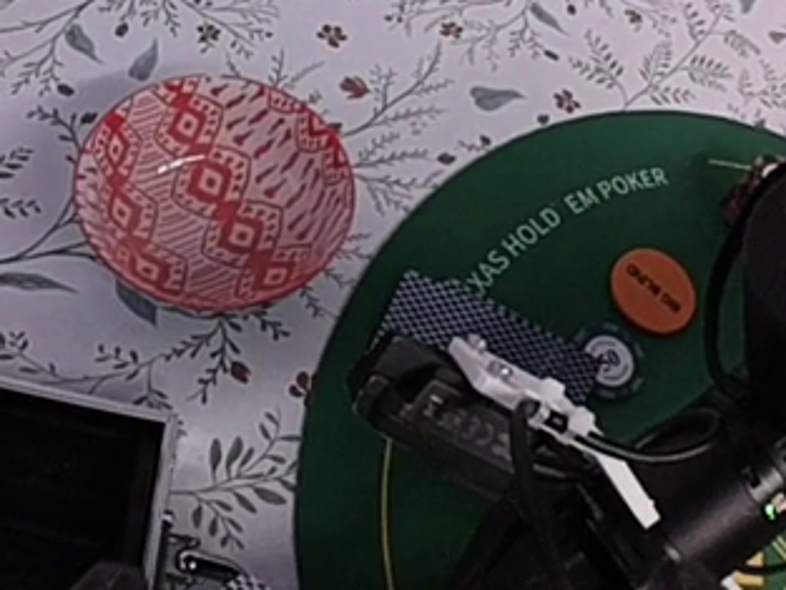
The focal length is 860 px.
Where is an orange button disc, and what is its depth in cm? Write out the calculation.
Position in the image: (651, 289)
Edges: (620, 258), (687, 326)
Size in pixels = √((687 − 620)² + (326 − 258)²) = 95 px
Real size ≈ 5.0 cm
Depth = focal length × real size ÷ size in pixels = 860 × 5.0 ÷ 95 = 45.3 cm
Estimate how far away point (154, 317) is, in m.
0.364
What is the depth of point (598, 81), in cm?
51.3
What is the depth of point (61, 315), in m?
0.355
